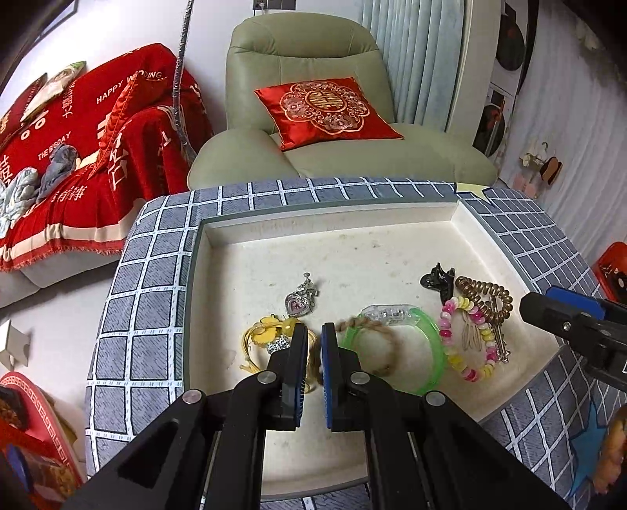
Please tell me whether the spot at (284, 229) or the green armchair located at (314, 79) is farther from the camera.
green armchair located at (314, 79)
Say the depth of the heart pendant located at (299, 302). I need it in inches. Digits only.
6.9
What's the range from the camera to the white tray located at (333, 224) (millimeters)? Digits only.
236
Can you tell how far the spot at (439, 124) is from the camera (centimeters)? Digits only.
90.1
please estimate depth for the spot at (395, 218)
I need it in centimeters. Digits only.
25.0
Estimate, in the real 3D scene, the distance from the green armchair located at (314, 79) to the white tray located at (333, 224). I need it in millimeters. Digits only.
936
